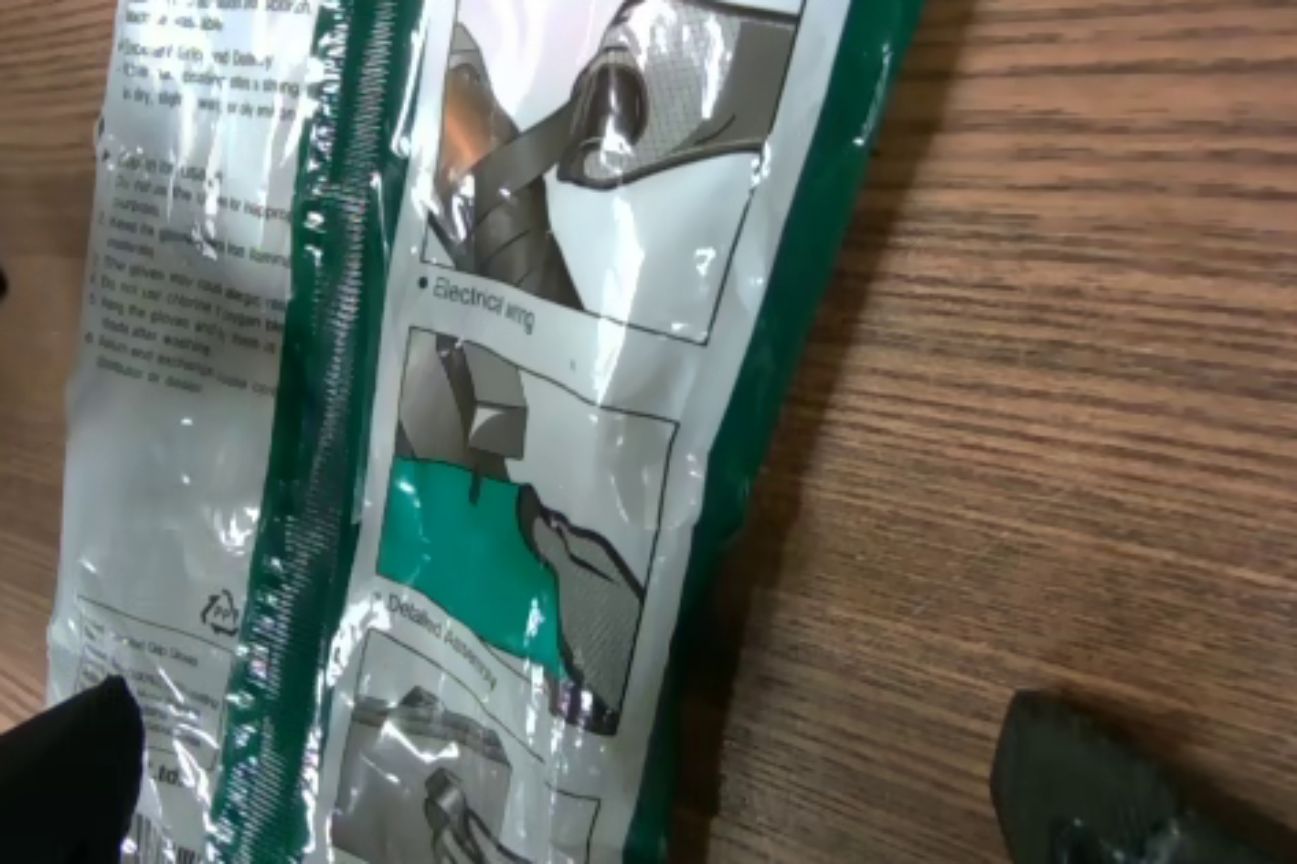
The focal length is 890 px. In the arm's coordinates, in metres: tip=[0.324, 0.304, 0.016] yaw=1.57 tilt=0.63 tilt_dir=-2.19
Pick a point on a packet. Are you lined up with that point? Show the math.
Packet: pixel (497, 385)
Spot straight below the gripper: (612, 701)
Error right in the image ≈ -0.019 m
Error up in the image ≈ 0.036 m
Image right, in the arm's axes = (cos(yaw), sin(yaw)) = (cos(1.57), sin(1.57)) = (0.001, 1.000)
Image up, in the arm's axes = (-sin(yaw), cos(yaw)) = (-1.000, 0.001)
Move = error right × image right + error up × image up = -0.019 × (0.001, 1.000) + 0.036 × (-1.000, 0.001) = (-0.036, -0.019) m
Goal = tip + move = (0.324, 0.304) + (-0.036, -0.019) = (0.288, 0.285) m
Distance to move = √((-0.036)² + (-0.019)²) = 0.041 m
Lined up (within 0.02 m)? 0.041 ≥ 0.02, so no
